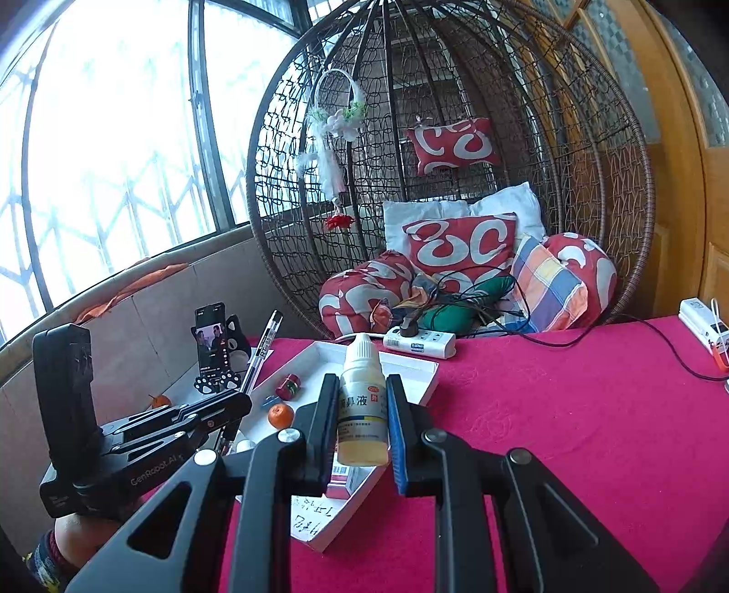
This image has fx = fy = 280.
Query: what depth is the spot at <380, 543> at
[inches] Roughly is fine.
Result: around 8 inches
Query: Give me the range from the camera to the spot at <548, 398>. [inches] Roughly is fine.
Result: around 12 inches
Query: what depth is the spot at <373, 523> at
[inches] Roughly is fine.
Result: around 9 inches
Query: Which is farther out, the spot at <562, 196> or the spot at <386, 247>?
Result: the spot at <386, 247>
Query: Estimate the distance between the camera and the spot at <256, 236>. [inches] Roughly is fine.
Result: around 25 inches
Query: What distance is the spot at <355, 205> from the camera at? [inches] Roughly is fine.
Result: around 37 inches
